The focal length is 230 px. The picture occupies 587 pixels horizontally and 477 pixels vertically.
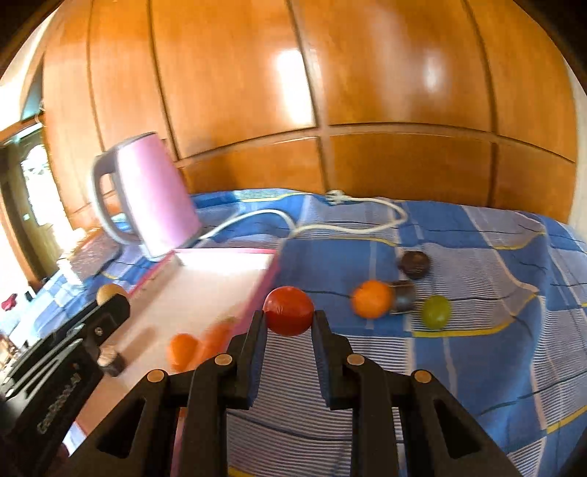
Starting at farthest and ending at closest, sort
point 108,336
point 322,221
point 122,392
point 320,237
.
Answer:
point 322,221 → point 320,237 → point 122,392 → point 108,336

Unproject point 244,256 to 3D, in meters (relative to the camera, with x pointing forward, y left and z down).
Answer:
(0.300, 0.058, 0.002)

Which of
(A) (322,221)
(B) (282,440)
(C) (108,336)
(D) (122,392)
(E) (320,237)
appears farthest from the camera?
(A) (322,221)

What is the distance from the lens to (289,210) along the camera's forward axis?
44.8 centimetres

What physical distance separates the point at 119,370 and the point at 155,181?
0.304m

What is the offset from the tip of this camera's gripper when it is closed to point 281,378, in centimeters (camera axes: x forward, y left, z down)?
(4.1, 0.7, 6.7)

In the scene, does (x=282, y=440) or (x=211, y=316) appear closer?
(x=282, y=440)

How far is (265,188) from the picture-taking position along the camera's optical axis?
50.0cm

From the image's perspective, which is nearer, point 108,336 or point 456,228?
point 108,336

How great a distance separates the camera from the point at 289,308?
115mm

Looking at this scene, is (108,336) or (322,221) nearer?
(108,336)

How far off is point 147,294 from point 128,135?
565 mm

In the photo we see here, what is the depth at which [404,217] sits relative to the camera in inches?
13.25

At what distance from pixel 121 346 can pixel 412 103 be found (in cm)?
60.2

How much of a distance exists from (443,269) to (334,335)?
0.749 ft

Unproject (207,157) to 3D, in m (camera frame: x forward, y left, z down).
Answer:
(0.493, 0.197, -0.241)

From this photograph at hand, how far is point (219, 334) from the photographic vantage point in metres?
0.181

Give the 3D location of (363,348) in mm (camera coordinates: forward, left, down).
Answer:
(181, -67, 83)

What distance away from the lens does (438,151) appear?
338 mm

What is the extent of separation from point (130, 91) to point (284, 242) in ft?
2.177

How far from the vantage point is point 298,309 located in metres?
0.115

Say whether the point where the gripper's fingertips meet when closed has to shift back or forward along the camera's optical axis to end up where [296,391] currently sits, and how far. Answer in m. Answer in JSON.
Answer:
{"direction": "forward", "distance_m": 0.028}

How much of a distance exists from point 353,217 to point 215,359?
33.8cm

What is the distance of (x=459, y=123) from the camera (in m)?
0.286

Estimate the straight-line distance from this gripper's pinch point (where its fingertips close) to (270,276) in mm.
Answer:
138

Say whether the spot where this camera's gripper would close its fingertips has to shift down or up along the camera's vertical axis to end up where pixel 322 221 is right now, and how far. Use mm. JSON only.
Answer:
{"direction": "up", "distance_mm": 96}

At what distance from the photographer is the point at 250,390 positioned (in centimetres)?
6.7
